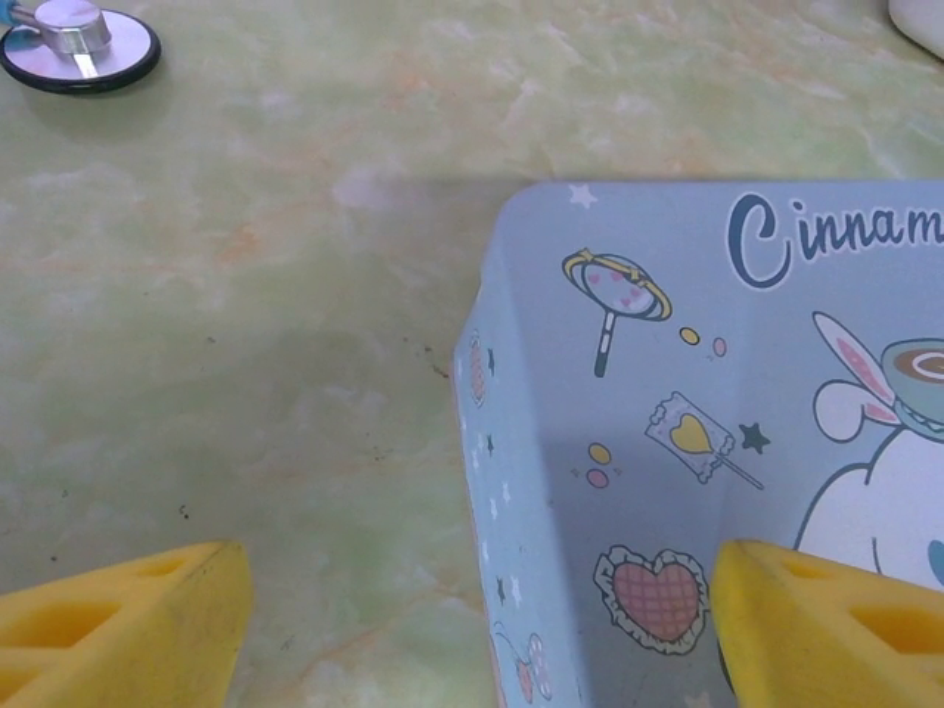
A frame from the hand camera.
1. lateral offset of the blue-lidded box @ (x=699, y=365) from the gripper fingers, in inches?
1.6 inches right, more or less.
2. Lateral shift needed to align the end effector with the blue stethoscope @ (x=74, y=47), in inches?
Looks like 5.1 inches left.
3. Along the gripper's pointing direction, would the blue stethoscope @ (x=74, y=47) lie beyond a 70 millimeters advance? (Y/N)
Y.
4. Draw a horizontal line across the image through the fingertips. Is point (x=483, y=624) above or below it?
In the image, point (x=483, y=624) is below the fingertips.
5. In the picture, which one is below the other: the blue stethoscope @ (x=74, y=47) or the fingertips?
In the picture, the fingertips are below the blue stethoscope @ (x=74, y=47).
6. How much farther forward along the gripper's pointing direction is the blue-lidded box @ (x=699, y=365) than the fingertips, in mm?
24 millimeters or so.
